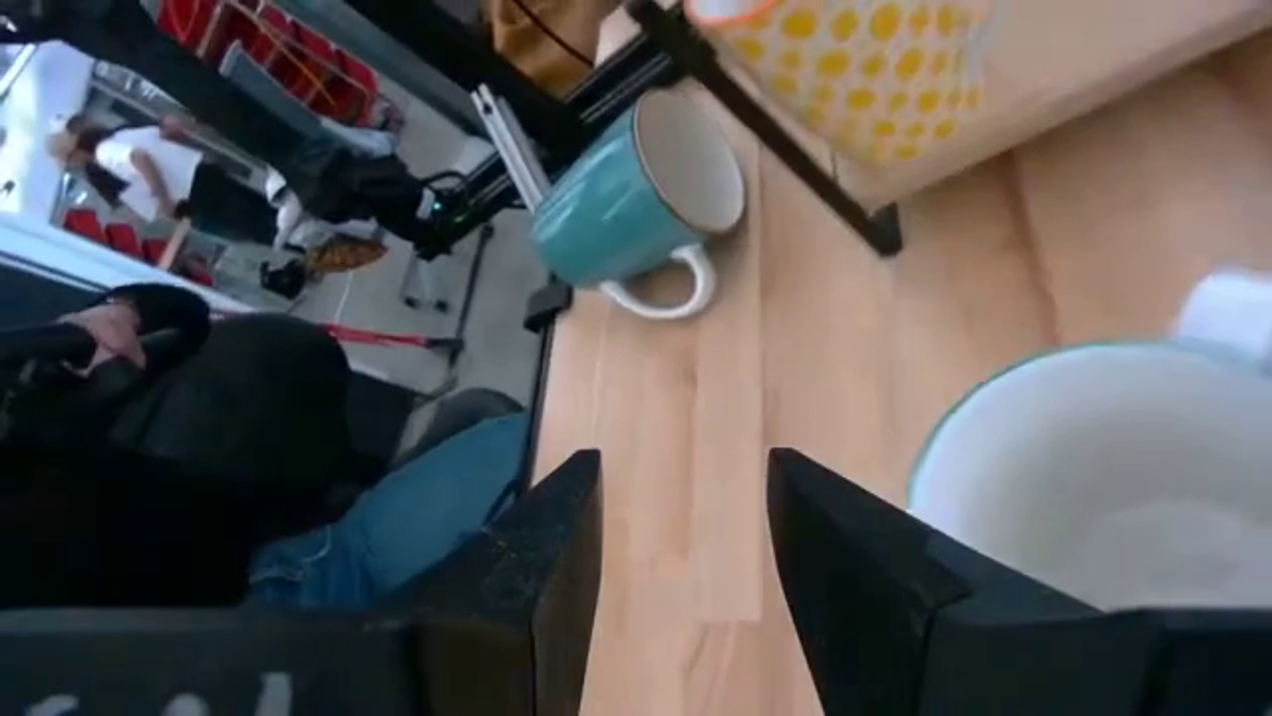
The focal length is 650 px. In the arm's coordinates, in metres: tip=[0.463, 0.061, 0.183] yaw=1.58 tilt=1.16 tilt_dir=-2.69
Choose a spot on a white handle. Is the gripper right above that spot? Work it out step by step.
White handle: at (690, 255)
Where the gripper would land: (1043, 643)
Offset right in the image ~ -0.107 m
Offset up in the image ~ 0.226 m
Image right, in the arm's axes = (cos(yaw), sin(yaw)) = (cos(1.58), sin(1.58)) = (-0.009, 1.000)
Image up, in the arm's axes = (-sin(yaw), cos(yaw)) = (-1.000, -0.009)
Move = offset right * image right + offset up * image up = -0.107 * (-0.009, 1.000) + 0.226 * (-1.000, -0.009) = (-0.225, -0.109) m
New position = tip + move = (0.463, 0.061) + (-0.225, -0.109) = (0.238, -0.048) m
Length of the move = sqrt((-0.225)**2 + (-0.109)**2) = 0.250 m
Lined up (within 0.02 m)? 0.250 >= 0.02, so no
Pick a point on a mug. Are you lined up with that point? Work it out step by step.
Mug: at (646, 195)
Where the gripper would land: (1043, 643)
Offset right in the image ~ -0.099 m
Offset up in the image ~ 0.234 m
Image right, in the arm's axes = (cos(yaw), sin(yaw)) = (cos(1.58), sin(1.58)) = (-0.009, 1.000)
Image up, in the arm's axes = (-sin(yaw), cos(yaw)) = (-1.000, -0.009)
Move = offset right * image right + offset up * image up = -0.099 * (-0.009, 1.000) + 0.234 * (-1.000, -0.009) = (-0.233, -0.101) m
New position = tip + move = (0.463, 0.061) + (-0.233, -0.101) = (0.230, -0.040) m
Length of the move = sqrt((-0.233)**2 + (-0.101)**2) = 0.254 m
Lined up (within 0.02 m)? 0.254 >= 0.02, so no
